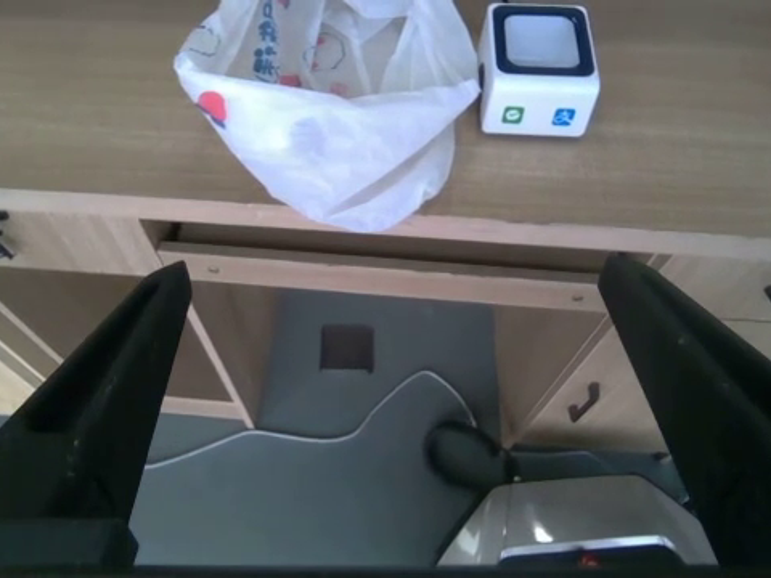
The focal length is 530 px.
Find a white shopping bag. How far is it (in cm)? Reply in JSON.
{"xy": [314, 121], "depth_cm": 39.5}
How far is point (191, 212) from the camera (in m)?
0.473
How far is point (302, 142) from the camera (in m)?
0.398
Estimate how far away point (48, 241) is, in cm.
55.7
